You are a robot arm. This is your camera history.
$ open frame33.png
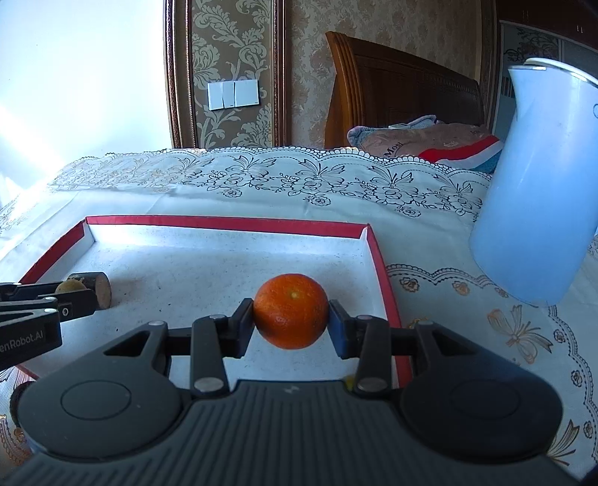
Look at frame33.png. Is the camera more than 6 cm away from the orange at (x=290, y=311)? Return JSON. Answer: {"value": true}
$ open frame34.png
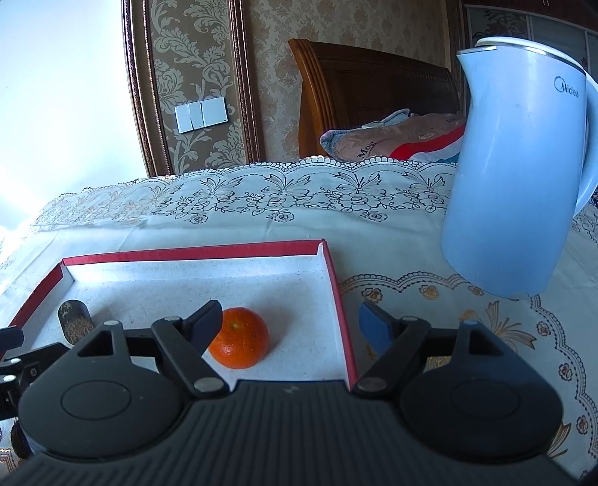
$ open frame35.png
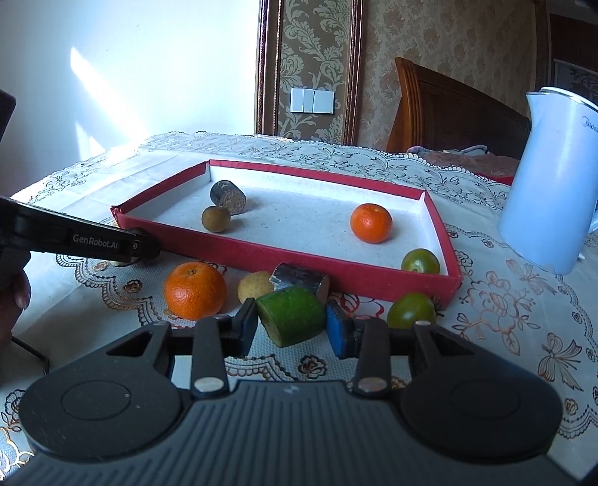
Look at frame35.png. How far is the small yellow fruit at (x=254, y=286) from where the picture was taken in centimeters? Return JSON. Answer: {"value_cm": 18.7}
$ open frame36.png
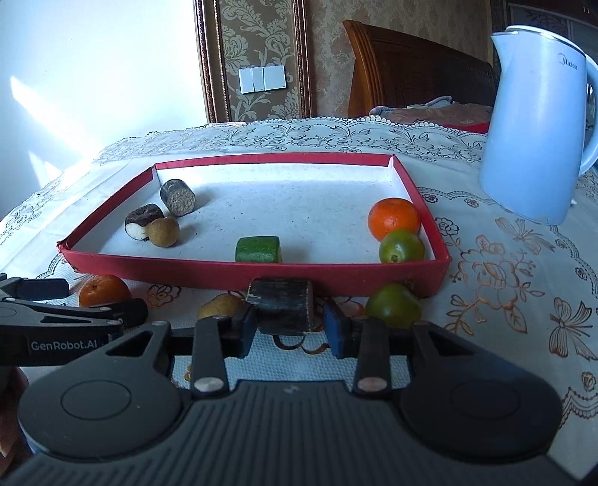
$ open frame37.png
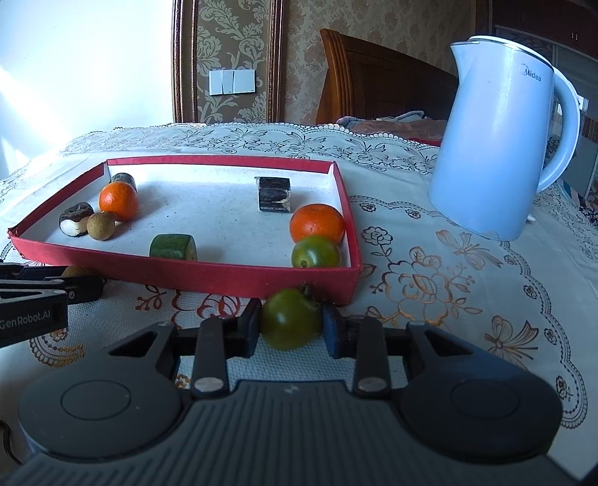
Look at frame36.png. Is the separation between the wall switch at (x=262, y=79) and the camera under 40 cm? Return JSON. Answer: {"value": false}
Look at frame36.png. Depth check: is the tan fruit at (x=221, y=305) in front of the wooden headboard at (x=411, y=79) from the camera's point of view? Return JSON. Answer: {"value": true}
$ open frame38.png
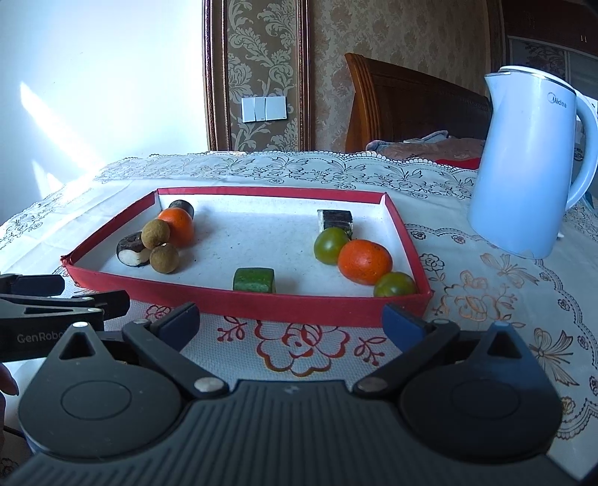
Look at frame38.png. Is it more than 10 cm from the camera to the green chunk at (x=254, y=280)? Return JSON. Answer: {"value": true}
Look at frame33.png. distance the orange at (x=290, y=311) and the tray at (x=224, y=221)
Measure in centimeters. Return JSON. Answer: {"value_cm": 15.8}
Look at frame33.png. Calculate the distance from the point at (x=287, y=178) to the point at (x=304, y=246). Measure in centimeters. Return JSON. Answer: {"value_cm": 19.8}
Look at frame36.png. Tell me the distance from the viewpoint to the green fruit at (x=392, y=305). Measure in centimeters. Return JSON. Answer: {"value_cm": 14.0}
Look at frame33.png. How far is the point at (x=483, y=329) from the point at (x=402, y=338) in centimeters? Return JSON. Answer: {"value_cm": 16.0}
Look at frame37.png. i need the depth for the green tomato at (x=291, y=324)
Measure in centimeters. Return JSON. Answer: {"value_cm": 12.2}
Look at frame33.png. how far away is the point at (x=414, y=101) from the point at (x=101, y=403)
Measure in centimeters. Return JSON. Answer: {"value_cm": 155.8}
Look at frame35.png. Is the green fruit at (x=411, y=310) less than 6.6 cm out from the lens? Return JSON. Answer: {"value": false}
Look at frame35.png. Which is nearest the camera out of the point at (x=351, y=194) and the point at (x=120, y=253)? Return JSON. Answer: {"value": "point at (x=120, y=253)"}
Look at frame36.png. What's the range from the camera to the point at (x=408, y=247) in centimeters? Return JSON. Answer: {"value_cm": 17.7}
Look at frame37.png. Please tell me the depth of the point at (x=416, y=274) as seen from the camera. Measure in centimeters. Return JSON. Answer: {"value_cm": 20.8}
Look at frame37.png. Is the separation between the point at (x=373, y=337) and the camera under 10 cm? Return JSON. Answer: {"value": true}
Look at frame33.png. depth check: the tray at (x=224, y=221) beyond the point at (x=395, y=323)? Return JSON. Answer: {"value": true}
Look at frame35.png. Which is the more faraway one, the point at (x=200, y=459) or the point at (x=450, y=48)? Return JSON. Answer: {"value": "point at (x=450, y=48)"}
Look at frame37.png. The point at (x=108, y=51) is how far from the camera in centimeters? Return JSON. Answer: {"value_cm": 60.4}
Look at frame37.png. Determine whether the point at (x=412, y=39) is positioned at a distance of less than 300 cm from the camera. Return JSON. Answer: {"value": true}
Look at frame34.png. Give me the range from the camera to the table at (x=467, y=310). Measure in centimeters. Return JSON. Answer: {"value_cm": 19.9}
